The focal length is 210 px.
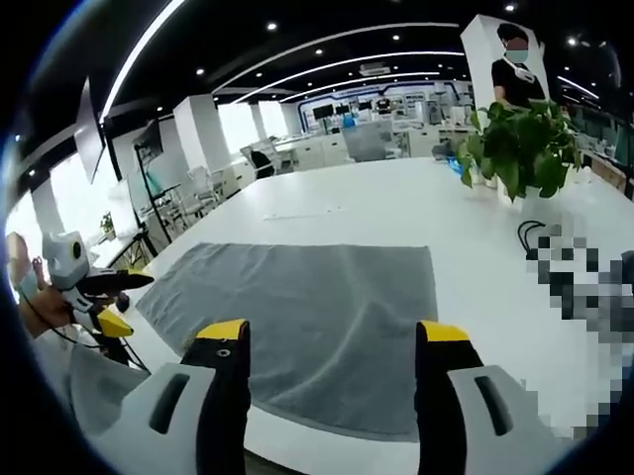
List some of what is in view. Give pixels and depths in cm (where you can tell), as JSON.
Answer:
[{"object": "plant", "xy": [520, 143]}, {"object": "towel", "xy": [307, 312], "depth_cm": 31.2}, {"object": "table", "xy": [396, 203], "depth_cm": 57.6}]

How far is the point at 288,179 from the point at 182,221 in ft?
8.577

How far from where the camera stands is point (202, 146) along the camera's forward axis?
3577 millimetres

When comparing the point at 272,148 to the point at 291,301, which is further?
the point at 272,148

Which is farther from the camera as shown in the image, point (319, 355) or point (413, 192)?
point (413, 192)

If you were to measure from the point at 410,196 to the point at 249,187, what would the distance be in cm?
95.7

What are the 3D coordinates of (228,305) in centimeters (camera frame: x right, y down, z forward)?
(-19.2, 14.4, 35.3)

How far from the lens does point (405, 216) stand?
50.3 centimetres

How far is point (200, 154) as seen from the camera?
11.931 ft

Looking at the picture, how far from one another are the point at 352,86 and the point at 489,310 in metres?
7.182

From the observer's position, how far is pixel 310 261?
424mm

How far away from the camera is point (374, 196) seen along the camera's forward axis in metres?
0.647

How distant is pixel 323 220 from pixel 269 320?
1.086 ft

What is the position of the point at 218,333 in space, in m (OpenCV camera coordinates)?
(-0.052, 0.049, 0.080)

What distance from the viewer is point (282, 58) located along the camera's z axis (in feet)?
11.487

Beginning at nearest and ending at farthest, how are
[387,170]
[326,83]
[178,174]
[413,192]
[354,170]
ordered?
[413,192], [387,170], [354,170], [178,174], [326,83]

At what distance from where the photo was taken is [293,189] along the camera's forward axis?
2.999 feet

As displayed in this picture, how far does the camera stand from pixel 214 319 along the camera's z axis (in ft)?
1.062
